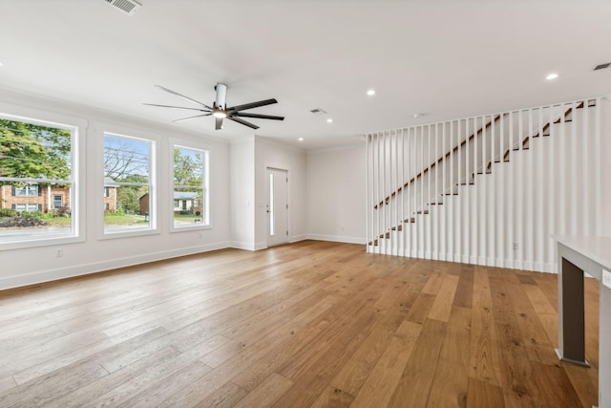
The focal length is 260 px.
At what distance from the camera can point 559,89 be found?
3.73m

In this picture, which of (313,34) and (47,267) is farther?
(47,267)

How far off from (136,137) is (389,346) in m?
5.52

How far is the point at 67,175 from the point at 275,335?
446cm

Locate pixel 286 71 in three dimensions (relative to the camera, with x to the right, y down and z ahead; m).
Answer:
(-0.23, -1.61, 3.18)

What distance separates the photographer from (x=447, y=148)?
5.80m

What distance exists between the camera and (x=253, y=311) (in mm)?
2900

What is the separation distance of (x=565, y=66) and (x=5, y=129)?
7465 mm

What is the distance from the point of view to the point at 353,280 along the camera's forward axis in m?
4.00

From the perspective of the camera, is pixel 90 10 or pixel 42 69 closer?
pixel 90 10

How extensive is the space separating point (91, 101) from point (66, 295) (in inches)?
116

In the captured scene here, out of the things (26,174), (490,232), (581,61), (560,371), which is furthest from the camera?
(490,232)

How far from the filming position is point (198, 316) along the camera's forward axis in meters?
2.78

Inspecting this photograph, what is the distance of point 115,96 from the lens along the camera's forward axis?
3.95 m

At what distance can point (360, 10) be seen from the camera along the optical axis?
85.1 inches

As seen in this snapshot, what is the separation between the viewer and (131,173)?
5125 mm

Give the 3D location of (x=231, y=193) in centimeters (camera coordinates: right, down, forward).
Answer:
(-196, -28, 693)

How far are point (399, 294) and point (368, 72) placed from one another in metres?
2.83

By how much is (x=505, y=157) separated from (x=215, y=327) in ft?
18.1

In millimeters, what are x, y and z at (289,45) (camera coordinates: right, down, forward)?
(-159, -1602, 2650)

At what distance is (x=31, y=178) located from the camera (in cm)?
401

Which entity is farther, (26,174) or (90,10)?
(26,174)

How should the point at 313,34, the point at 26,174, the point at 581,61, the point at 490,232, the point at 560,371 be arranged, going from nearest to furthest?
the point at 560,371 → the point at 313,34 → the point at 581,61 → the point at 26,174 → the point at 490,232
